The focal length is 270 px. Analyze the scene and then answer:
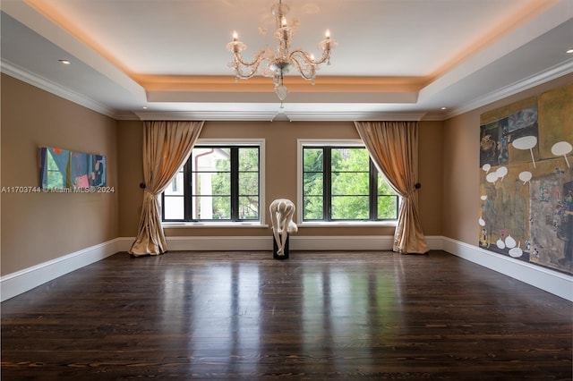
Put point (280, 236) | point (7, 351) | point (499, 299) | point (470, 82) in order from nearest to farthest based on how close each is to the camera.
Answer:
point (7, 351) → point (499, 299) → point (470, 82) → point (280, 236)

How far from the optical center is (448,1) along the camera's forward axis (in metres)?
2.49

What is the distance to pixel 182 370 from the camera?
1.89 meters

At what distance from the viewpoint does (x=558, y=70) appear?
305cm

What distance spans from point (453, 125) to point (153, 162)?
18.6 feet

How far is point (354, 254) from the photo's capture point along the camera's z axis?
4.93 metres

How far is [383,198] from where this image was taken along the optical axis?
17.8 ft

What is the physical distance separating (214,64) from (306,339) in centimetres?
362

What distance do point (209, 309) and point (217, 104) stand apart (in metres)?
3.15

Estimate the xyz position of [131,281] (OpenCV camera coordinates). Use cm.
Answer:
(-210, 123, 359)

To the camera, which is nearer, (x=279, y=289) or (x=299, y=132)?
(x=279, y=289)

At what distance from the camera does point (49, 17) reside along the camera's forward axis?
2691 mm

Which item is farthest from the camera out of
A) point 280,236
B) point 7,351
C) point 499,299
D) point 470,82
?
point 280,236

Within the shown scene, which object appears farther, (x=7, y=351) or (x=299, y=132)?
(x=299, y=132)

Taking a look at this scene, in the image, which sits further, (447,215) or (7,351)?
(447,215)

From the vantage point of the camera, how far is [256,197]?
17.6ft

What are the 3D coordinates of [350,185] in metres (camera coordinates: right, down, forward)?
(1.30, -0.10, 5.41)

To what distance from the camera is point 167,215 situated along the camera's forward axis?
534cm

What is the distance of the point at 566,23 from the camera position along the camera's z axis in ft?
7.29

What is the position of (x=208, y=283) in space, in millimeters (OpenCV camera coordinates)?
(-1026, 1225, 3482)

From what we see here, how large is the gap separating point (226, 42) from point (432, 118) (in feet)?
13.5

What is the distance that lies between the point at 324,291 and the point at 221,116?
3.61 meters

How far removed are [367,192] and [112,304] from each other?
4514mm
